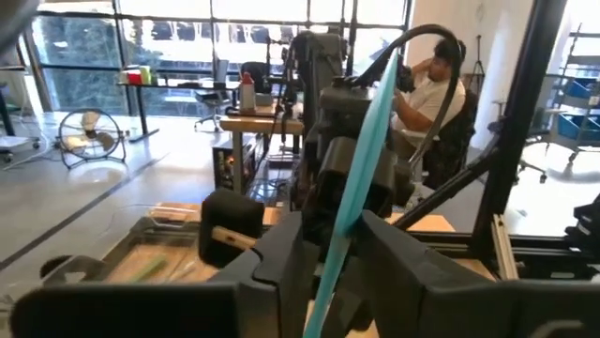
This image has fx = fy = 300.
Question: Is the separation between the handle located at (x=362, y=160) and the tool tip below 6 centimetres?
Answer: Yes.

